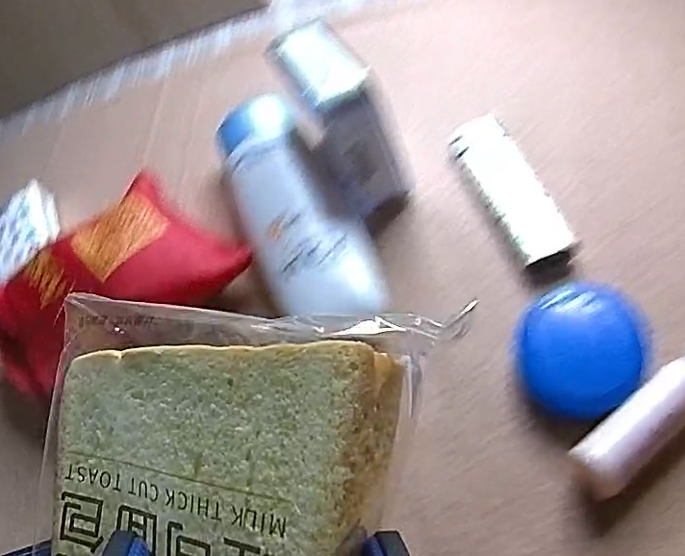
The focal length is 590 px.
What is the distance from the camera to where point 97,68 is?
448 millimetres

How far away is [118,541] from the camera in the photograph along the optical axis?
0.314 ft

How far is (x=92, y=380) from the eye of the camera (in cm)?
12.4

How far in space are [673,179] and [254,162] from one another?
19.4 centimetres

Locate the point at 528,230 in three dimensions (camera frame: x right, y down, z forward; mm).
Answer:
(76, -21, 236)

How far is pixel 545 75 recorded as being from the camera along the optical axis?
0.29 m

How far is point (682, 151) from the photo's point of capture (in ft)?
0.81

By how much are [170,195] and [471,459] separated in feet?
0.74

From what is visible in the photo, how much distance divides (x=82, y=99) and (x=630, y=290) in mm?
418

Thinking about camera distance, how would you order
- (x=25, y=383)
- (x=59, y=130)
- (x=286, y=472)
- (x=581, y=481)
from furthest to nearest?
(x=59, y=130), (x=25, y=383), (x=581, y=481), (x=286, y=472)

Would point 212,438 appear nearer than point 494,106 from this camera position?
Yes

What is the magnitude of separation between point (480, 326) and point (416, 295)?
0.03m

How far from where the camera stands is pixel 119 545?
9.4 cm

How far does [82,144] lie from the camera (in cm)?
40.6

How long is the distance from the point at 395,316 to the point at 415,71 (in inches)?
6.32

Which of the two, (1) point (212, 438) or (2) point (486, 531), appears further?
(2) point (486, 531)

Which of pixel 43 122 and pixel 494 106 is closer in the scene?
pixel 494 106

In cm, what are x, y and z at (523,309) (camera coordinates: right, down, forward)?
(7.2, 1.0, 23.0)

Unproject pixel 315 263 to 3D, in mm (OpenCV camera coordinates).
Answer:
(-11, -6, 240)

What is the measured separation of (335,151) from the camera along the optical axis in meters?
0.24

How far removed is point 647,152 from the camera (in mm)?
252

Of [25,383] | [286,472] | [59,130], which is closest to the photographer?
[286,472]

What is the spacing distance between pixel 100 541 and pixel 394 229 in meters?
0.19
